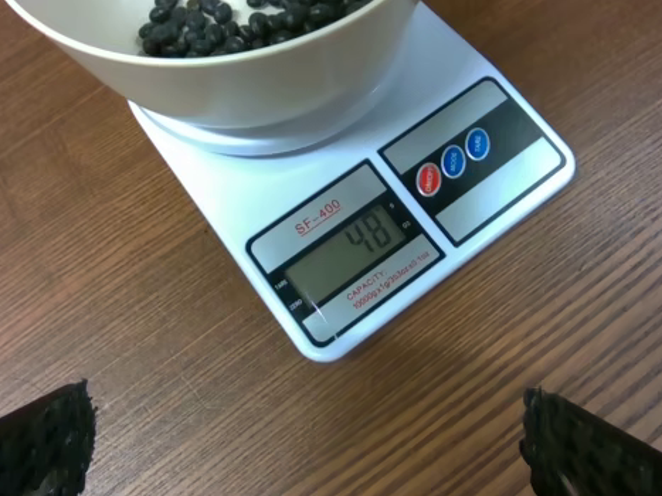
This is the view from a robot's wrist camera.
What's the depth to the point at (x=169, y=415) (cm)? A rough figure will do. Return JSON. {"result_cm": 20}
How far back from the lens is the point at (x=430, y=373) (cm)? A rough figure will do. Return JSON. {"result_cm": 20}
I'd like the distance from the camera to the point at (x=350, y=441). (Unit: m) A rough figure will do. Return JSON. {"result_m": 0.19}
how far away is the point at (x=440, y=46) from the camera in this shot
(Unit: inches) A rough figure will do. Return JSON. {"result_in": 9}
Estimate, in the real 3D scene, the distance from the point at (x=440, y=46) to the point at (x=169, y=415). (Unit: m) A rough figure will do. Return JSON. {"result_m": 0.21}
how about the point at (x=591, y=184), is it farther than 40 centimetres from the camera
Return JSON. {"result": false}
